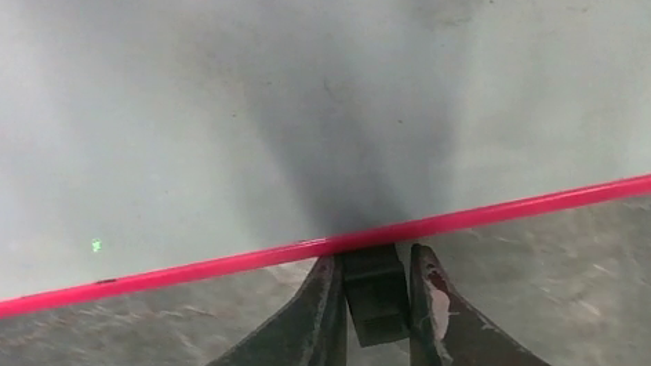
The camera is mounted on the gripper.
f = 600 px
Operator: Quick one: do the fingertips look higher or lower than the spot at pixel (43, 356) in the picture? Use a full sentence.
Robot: The fingertips are higher in the picture.
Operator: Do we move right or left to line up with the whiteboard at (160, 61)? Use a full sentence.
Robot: Relative to the end effector, the whiteboard falls on the left.
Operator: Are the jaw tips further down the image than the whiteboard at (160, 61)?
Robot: Yes.
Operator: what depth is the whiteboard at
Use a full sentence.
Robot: The distance from the camera to the whiteboard is 94 millimetres.
